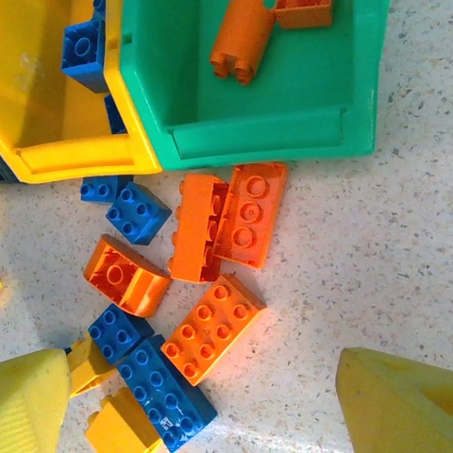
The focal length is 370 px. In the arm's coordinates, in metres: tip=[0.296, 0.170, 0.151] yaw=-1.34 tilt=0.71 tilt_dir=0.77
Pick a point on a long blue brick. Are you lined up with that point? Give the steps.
Long blue brick: at (162, 392)
Spot straight below the gripper: (297, 317)
Error right in the picture ~ -0.081 m
Error up in the picture ~ -0.046 m
Picture right, in the arm's axes = (cos(yaw), sin(yaw)) = (cos(-1.34), sin(-1.34)) = (0.229, -0.973)
Picture up, in the arm's axes = (-sin(yaw), cos(yaw)) = (0.973, 0.229)
Move = error right * picture right + error up * picture up = -0.081 * (0.229, -0.973) + (-0.046) * (0.973, 0.229) = (-0.063, 0.068) m
Goal = tip + move = (0.296, 0.170) + (-0.063, 0.068) = (0.233, 0.238) m
Length of the move = sqrt((-0.063)**2 + 0.068**2) = 0.093 m
Lined up (within 0.02 m)? 0.093 >= 0.02, so no
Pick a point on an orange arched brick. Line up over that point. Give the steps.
Orange arched brick: at (125, 276)
Spot straight below the gripper: (297, 317)
Error right in the picture ~ -0.108 m
Error up in the picture ~ 0.026 m
Picture right, in the arm's axes = (cos(yaw), sin(yaw)) = (cos(-1.34), sin(-1.34)) = (0.229, -0.973)
Picture up, in the arm's axes = (-sin(yaw), cos(yaw)) = (0.973, 0.229)
Move = error right * picture right + error up * picture up = -0.108 * (0.229, -0.973) + 0.026 * (0.973, 0.229) = (0.001, 0.111) m
Goal = tip + move = (0.296, 0.170) + (0.001, 0.111) = (0.297, 0.281) m
Length of the move = sqrt(0.001**2 + 0.111**2) = 0.111 m
Lined up before moving (within 0.02 m)? 0.111 >= 0.02, so no
